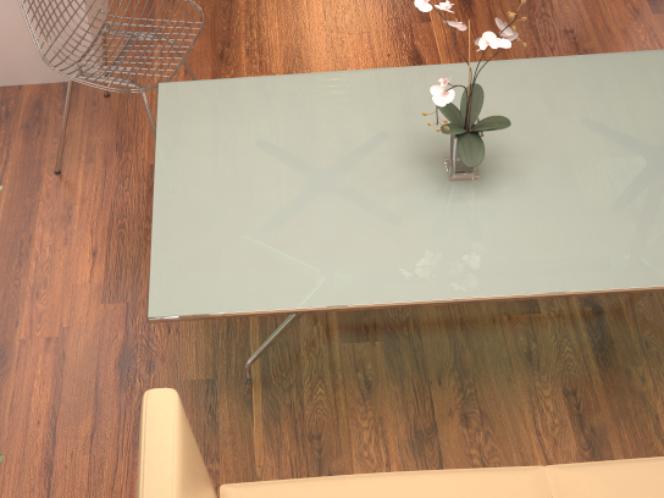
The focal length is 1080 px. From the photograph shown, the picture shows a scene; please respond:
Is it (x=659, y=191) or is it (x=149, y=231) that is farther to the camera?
(x=149, y=231)

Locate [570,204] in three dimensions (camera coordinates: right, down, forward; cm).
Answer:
(63, -12, 290)

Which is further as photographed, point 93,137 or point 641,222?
point 93,137

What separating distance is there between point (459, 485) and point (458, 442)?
58cm

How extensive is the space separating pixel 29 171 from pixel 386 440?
169cm

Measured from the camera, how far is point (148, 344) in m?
3.29

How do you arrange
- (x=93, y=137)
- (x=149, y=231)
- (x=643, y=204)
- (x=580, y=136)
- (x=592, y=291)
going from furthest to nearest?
1. (x=93, y=137)
2. (x=149, y=231)
3. (x=580, y=136)
4. (x=643, y=204)
5. (x=592, y=291)

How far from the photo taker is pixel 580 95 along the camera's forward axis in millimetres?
3207

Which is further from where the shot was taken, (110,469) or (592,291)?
(110,469)

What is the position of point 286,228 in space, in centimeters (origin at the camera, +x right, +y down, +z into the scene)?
(-12, -5, 285)

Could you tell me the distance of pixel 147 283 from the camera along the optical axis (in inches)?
137

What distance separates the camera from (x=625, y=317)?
336 centimetres

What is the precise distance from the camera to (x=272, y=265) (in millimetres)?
2757

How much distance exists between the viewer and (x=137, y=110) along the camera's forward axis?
4.07 metres

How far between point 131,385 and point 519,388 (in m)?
1.15

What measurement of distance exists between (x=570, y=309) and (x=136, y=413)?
137 centimetres

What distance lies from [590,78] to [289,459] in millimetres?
1423

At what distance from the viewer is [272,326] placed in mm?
3341

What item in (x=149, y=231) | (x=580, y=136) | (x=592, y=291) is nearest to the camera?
(x=592, y=291)

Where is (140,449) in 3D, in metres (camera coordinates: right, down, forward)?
(-0.38, 0.40, 2.11)

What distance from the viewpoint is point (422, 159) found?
9.93 ft

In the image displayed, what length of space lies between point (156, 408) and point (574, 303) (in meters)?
1.66

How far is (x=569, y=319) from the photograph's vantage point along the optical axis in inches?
132
